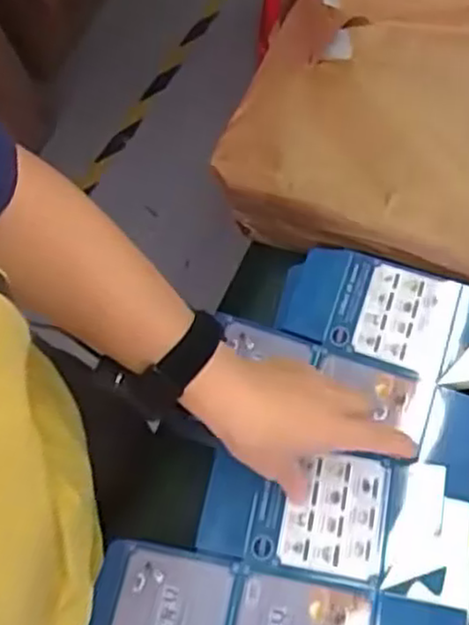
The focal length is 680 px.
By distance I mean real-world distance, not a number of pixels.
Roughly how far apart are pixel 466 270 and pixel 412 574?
0.211 meters

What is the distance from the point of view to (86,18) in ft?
4.724

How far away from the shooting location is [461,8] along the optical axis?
0.562m

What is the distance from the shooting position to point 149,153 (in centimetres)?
153.1

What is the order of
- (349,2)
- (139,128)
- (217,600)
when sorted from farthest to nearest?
(139,128) > (349,2) > (217,600)

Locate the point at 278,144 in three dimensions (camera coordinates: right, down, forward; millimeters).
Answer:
(37, -146, 578)

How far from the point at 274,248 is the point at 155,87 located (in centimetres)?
101.7

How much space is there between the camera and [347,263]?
0.549 meters

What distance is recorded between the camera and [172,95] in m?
1.536

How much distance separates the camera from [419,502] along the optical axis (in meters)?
0.501

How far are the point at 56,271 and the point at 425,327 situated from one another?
27.8 centimetres

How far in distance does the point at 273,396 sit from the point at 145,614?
168 mm

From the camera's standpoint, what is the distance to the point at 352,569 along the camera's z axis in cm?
49.2

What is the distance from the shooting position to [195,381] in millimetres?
441

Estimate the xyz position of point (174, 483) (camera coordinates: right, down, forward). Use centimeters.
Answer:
(-5.4, 15.6, 73.0)

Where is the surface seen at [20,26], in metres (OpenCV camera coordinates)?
(-0.438, -0.583, 1.356)

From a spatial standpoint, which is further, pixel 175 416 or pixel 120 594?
pixel 175 416

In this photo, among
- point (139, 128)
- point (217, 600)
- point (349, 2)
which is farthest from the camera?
point (139, 128)

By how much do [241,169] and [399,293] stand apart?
6.61 inches

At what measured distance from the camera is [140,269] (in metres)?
0.431

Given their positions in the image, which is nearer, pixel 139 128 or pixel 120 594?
pixel 120 594

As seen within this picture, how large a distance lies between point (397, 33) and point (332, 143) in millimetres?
134
